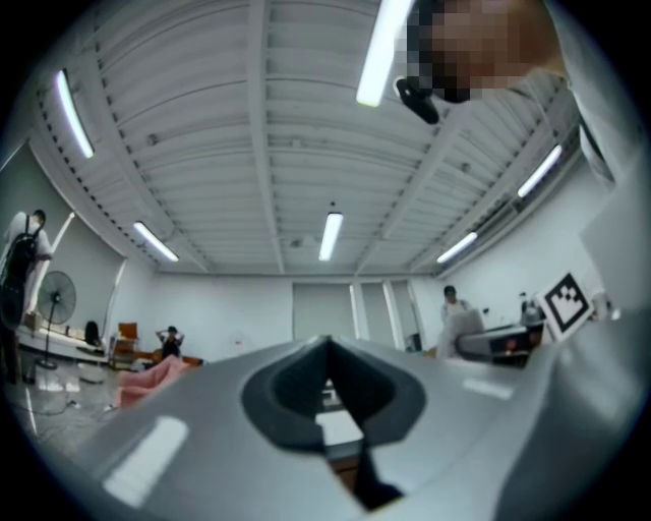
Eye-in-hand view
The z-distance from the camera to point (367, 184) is 186 cm.
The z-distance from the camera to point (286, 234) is 265 cm.
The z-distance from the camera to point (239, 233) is 249 cm.
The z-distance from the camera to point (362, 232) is 278 cm.
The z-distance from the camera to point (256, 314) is 317 cm.
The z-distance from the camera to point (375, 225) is 262 cm.
